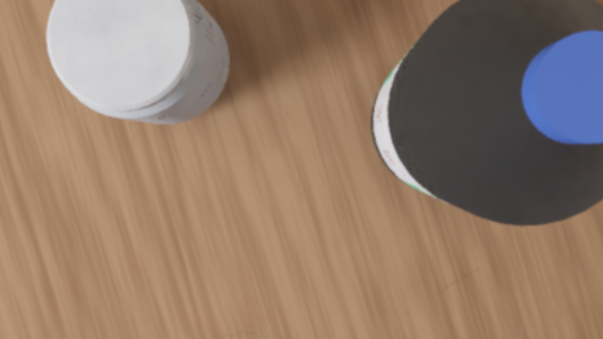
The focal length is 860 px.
Question: What's the z-distance of the bottle near 516,104 from the camera? Answer in m.
Answer: 0.254

Question: Depth ordering question: the surface at 571,285 in front of the jar near 136,45 relative to the camera?
Answer: no

Question: What's the spatial distance between the jar near 136,45 and the bottle near 516,104? Answer in m.
Answer: 0.221

Question: How far away from the viewer does the surface at 560,185 sit? Answer in m.
Answer: 0.281

Question: Q: distance between the surface at 293,46 and the surface at 217,63? Answer in m.
Answer: 0.075

Question: is the surface at 561,136 further away than 0.4 m from cam
Answer: no

